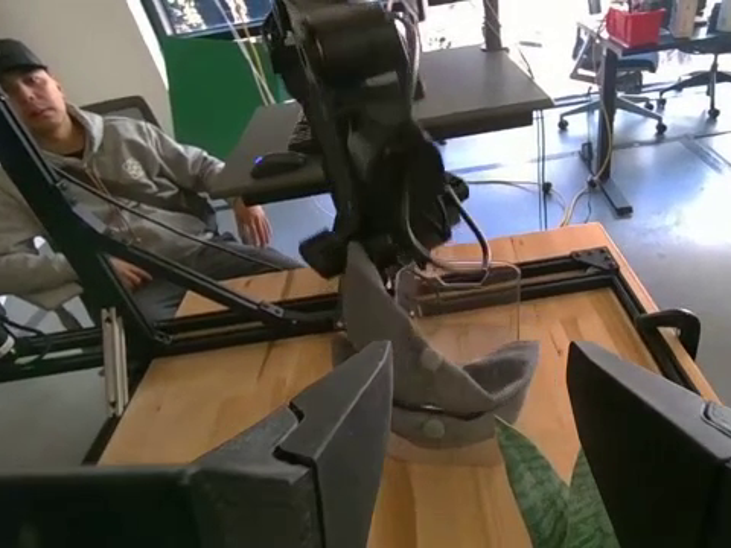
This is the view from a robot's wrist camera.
Q: From the gripper's perspective, how far above or below its aim is the grey hat at (x=451, y=396) in cm? Leave out the unit. Use signs: + is down.
A: 19.0
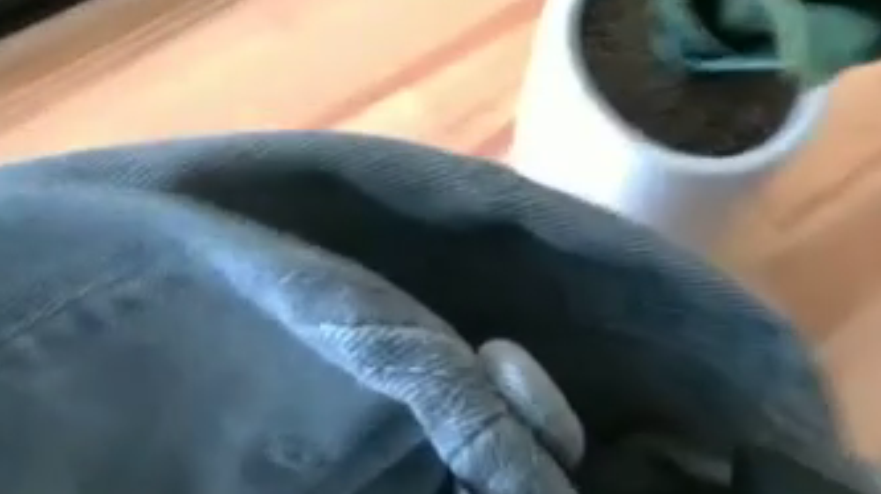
Q: From the gripper's perspective, how far above or below its aim is the fabric at (x=59, y=368) in cm? Leave out the unit. Count down as positive.
A: -1.0
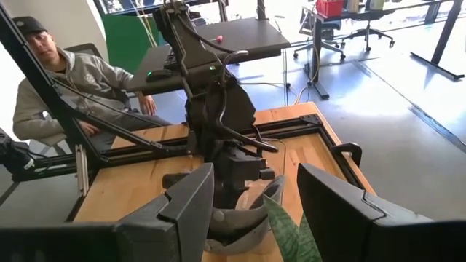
Q: From the gripper's perspective, how far above or below its aim is the grey hat at (x=238, y=226) in cm? Leave out the unit. Use signs: + is down.
A: 21.9
